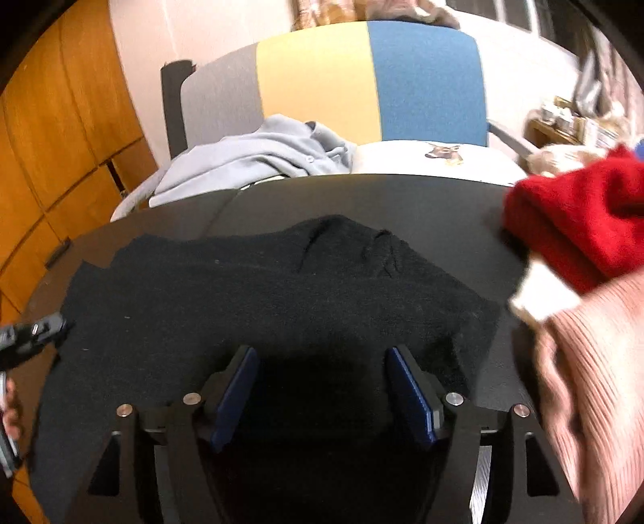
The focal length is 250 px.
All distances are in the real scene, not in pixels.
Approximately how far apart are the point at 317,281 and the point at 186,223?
24.6cm

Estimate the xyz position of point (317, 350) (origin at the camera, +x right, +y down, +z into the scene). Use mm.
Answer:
(-2, 37, 128)

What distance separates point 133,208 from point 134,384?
765 mm

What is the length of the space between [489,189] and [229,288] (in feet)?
1.071

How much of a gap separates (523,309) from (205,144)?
108.8cm

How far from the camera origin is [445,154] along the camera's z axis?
0.477m

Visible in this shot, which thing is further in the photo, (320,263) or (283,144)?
(283,144)

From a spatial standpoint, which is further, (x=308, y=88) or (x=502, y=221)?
(x=308, y=88)

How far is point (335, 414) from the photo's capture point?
0.106m

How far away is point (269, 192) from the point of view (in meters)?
0.312

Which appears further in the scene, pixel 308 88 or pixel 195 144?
pixel 195 144

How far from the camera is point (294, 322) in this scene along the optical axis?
140 mm

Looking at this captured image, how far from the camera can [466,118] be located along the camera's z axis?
57.1 centimetres

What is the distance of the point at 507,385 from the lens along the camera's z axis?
0.111 metres

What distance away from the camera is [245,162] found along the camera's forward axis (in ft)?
1.880

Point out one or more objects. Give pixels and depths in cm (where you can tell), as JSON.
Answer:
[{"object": "chair", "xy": [362, 77], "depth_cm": 56.6}, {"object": "red garment", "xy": [579, 225]}, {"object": "pink ribbed garment", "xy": [591, 362]}, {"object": "light blue garment", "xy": [257, 157], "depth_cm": 57.1}, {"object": "dark table", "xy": [422, 197], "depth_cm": 25.6}]

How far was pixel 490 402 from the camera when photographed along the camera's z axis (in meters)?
0.108

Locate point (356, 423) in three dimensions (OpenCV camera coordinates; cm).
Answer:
(1.6, 6.7, 10.2)
